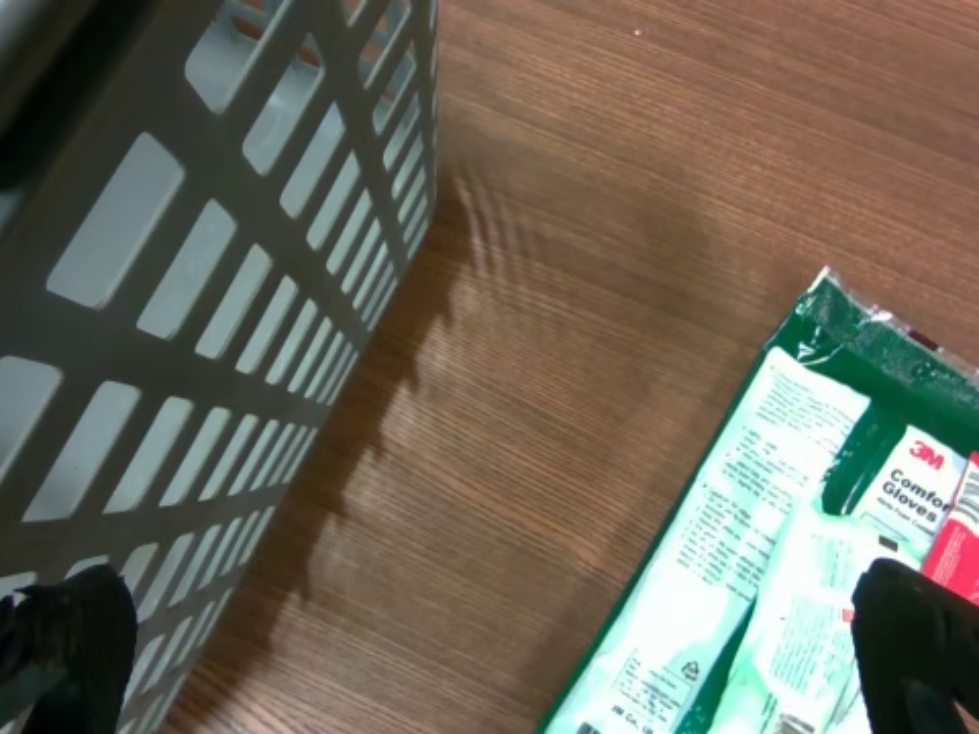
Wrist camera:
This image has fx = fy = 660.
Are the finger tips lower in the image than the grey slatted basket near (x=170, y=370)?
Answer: yes
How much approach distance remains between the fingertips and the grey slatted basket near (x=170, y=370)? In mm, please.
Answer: around 67 mm
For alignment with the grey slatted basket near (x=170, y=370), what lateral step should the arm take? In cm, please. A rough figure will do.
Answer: left by 8 cm
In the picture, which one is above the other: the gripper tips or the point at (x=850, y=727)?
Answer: the gripper tips
